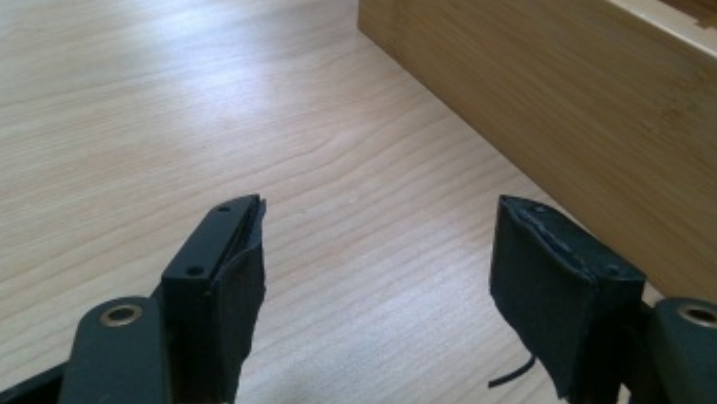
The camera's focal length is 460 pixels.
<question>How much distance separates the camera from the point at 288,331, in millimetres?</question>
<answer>143 millimetres from the camera.</answer>
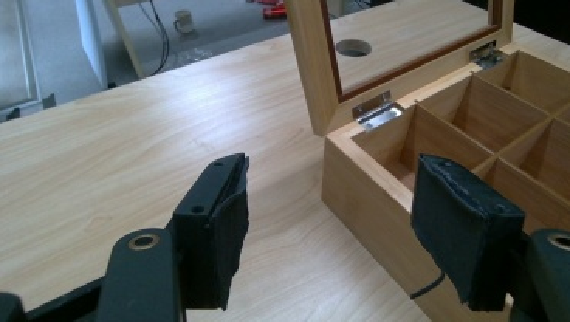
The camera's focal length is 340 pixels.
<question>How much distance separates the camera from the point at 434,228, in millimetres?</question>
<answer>87 millimetres from the camera.</answer>
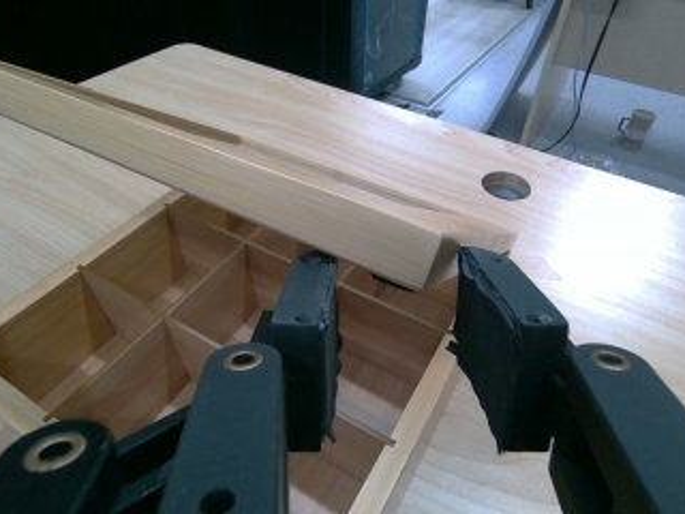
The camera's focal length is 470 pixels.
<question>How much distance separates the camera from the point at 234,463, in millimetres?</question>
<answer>49 millimetres from the camera.</answer>
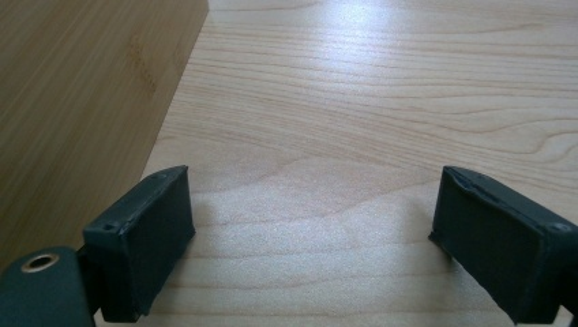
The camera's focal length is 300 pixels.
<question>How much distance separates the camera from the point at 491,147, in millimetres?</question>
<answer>114 millimetres from the camera.</answer>
